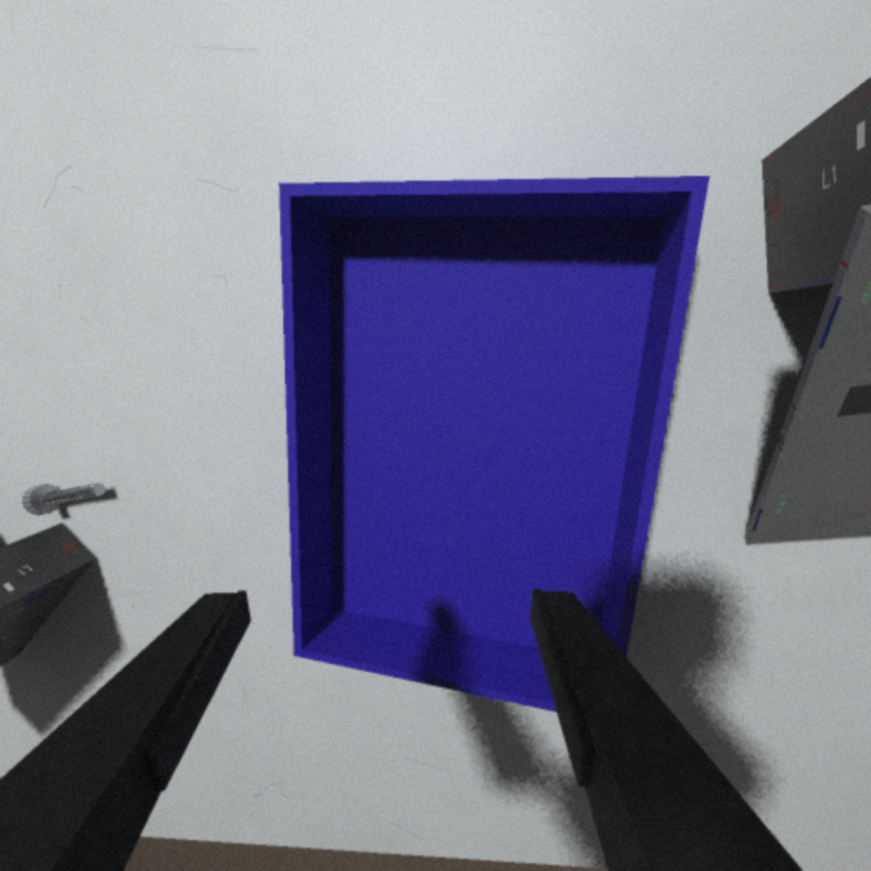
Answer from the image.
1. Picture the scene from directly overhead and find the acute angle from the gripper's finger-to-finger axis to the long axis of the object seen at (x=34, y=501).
Around 13 deg
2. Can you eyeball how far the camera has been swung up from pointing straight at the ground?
Around 18 deg
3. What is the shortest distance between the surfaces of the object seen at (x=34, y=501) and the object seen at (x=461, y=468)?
Around 14.3 centimetres
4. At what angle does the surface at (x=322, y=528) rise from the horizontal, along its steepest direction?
Around 90 deg
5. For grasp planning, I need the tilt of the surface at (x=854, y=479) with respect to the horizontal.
Around 33 deg
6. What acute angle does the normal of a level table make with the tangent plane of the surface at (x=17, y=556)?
Around 0 deg
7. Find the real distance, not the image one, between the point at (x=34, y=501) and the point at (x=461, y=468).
Around 26.5 centimetres
